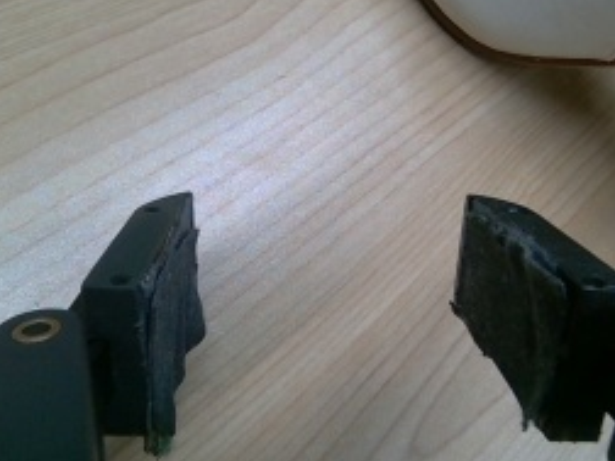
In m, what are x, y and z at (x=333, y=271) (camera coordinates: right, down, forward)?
(0.006, 0.010, 0.133)

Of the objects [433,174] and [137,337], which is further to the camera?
[433,174]

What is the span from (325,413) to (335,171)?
62mm

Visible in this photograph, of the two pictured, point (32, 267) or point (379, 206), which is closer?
point (32, 267)

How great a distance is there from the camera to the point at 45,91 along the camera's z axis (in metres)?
0.124

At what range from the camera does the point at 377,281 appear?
0.447 ft

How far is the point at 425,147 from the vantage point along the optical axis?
0.514 feet

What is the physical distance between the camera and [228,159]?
134 millimetres

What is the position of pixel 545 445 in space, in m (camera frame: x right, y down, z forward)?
(0.059, 0.054, 0.136)

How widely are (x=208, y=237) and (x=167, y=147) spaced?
25 mm

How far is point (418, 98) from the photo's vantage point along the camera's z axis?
16.3 cm

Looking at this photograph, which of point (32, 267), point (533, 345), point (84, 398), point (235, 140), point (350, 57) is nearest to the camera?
point (84, 398)

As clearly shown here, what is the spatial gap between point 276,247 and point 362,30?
79mm

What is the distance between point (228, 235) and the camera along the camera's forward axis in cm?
12.7

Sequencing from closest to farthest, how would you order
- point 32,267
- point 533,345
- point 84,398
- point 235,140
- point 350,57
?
point 84,398 → point 533,345 → point 32,267 → point 235,140 → point 350,57

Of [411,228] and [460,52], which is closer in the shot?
[411,228]

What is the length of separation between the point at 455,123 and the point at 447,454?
94 mm

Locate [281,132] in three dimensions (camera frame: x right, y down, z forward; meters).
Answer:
(-0.007, -0.026, 0.142)

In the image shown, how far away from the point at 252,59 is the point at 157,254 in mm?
88

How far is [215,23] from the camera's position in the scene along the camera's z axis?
0.148m

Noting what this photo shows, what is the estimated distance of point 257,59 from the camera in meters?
0.148

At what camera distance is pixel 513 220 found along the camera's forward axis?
0.300 feet

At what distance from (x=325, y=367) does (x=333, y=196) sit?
4.4 cm
